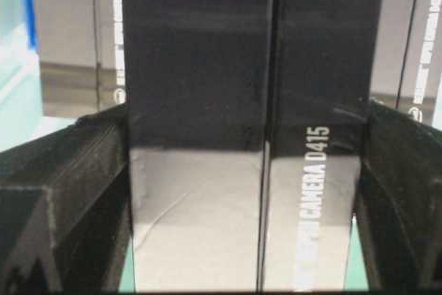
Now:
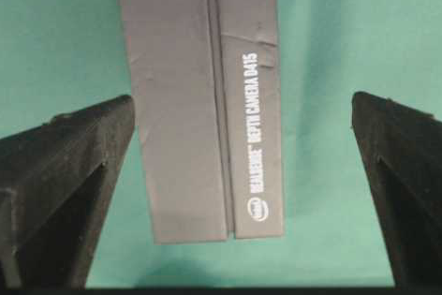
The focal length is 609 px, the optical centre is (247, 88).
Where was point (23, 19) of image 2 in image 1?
hidden
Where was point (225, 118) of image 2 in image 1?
out of view
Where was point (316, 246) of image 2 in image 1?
out of view
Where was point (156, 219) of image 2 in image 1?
out of view
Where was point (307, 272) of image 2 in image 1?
out of view
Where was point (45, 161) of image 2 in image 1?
on the gripper
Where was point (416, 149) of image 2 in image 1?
on the gripper
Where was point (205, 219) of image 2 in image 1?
out of view
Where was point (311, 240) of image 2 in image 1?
out of view
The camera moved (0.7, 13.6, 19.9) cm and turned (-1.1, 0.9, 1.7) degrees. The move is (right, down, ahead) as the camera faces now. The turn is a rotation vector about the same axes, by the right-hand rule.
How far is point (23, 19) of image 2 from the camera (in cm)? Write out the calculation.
In image 1: hidden, so can't triangulate
Depth by eye ≈ 30.1 cm
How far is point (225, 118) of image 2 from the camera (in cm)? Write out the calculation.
In image 1: out of view, so can't triangulate
Depth by eye ≈ 22.7 cm
